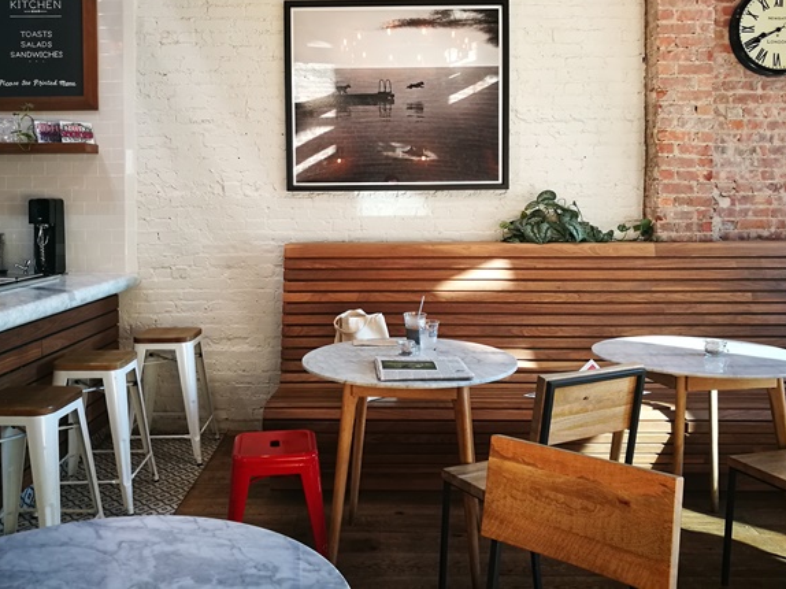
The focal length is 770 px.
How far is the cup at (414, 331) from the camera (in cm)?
309.7
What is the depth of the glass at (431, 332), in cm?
306.2
